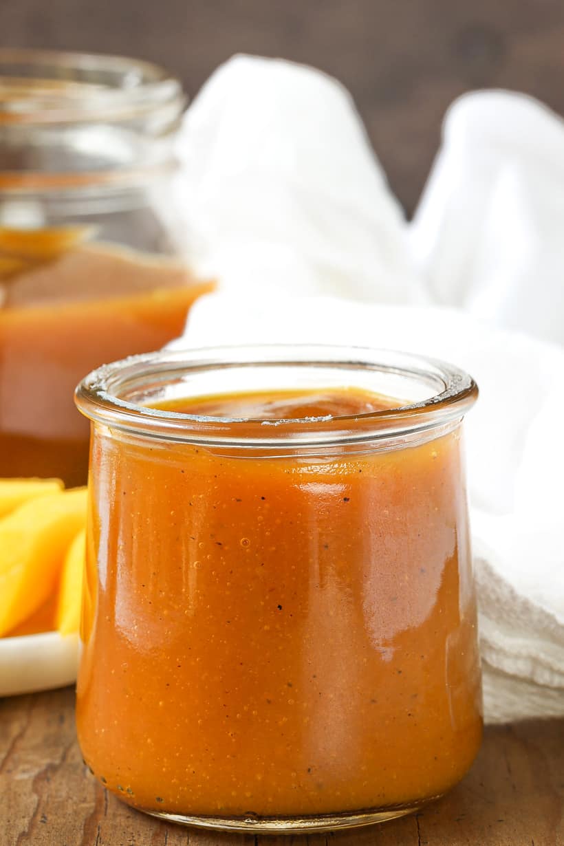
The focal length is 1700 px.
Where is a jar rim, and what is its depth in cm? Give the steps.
Pixel: (272, 432)
Edges: (76, 395), (474, 395)
Size in pixels = 474 - 76 = 398 px
True size ≈ 7.2 cm
Distance from the camera = focal length × true size / size in pixels = 1700 × 7.2 / 398 = 30.8 cm
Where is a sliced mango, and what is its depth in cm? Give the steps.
Pixel: (72, 587)
Edges: (65, 633), (81, 529)
Size in pixels = √((81 - 65)² + (633 - 529)²) = 105 px
True size ≈ 2.3 cm
Distance from the camera = focal length × true size / size in pixels = 1700 × 2.3 / 105 = 37.2 cm
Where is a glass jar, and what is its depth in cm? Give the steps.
Pixel: (276, 589)
Edges: (273, 346), (283, 830)
Size in pixels = √((283 - 273)² + (830 - 346)²) = 484 px
True size ≈ 8.5 cm
Distance from the camera = focal length × true size / size in pixels = 1700 × 8.5 / 484 = 29.9 cm
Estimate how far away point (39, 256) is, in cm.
44.9
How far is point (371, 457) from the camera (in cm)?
29.5
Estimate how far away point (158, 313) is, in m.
0.446
